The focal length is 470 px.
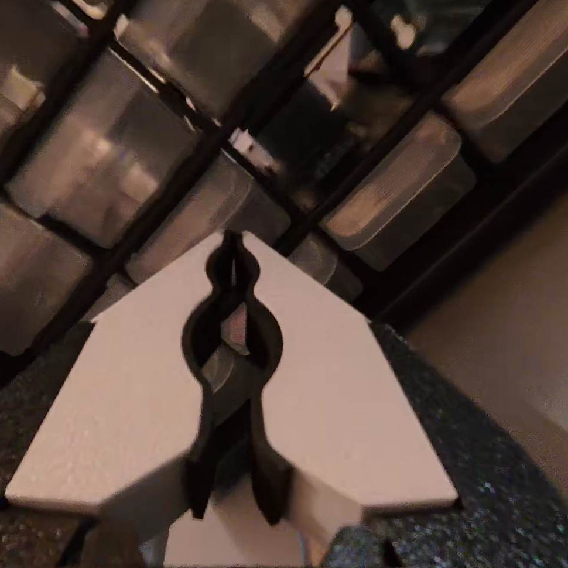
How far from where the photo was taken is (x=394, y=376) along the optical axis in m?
0.087

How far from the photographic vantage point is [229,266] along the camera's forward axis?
0.126 meters

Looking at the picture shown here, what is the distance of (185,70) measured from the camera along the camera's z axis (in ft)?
0.469

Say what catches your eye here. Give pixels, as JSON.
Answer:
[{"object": "clear plastic drawer", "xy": [209, 211]}]

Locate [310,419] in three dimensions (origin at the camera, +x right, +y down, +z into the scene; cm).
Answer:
(0.3, 2.2, 7.7)

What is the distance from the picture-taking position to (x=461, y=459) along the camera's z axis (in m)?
0.074

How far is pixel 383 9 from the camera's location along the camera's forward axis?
0.508 ft

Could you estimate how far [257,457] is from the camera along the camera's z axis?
0.257 feet

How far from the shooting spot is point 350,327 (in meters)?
0.098

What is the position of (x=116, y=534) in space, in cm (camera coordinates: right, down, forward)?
(-2.2, 3.2, 5.7)

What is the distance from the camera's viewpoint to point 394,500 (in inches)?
2.62
